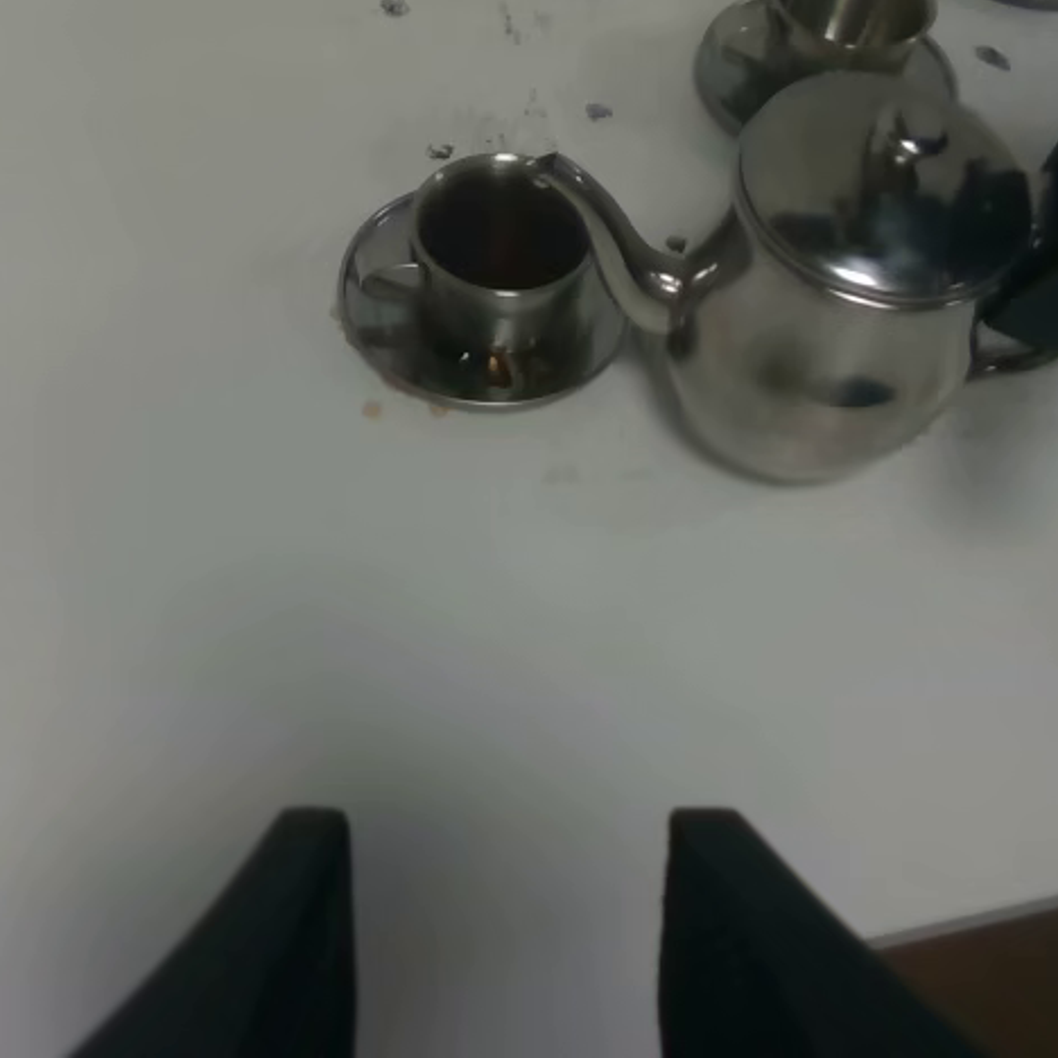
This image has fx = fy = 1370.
Query: Should someone behind the camera, looking the same way, grab the teapot @ 808,333 with their left or right hand to avoid reaching across their body?
Result: Right.
Query: Which half of the photo, left or right, would you crop off to keep the shiny lid @ 882,188?
Result: Left.
Query: A box must be placed so both the teapot @ 808,333 and the thin curved spout @ 645,279 are to its left in the image. Which one should it sit just beside, the thin curved spout @ 645,279 or the teapot @ 808,333?
Result: The teapot.
Query: If the column index for the thin curved spout @ 645,279 were accidentally copied from the shiny lid @ 882,188, would it be too small or too large, with columns numbered left to right?
Result: Too large.
